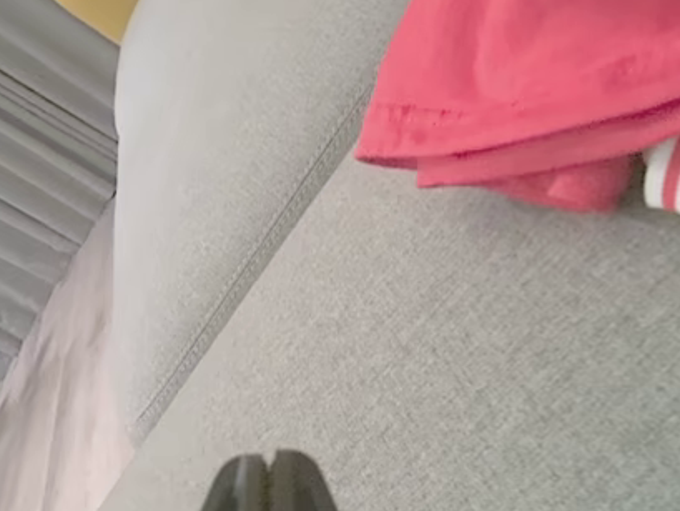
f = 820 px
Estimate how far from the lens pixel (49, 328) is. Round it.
About 138 inches

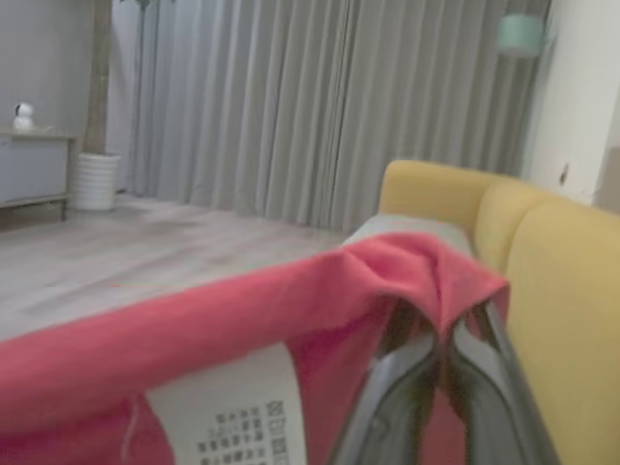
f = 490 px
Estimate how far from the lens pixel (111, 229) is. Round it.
About 127 inches

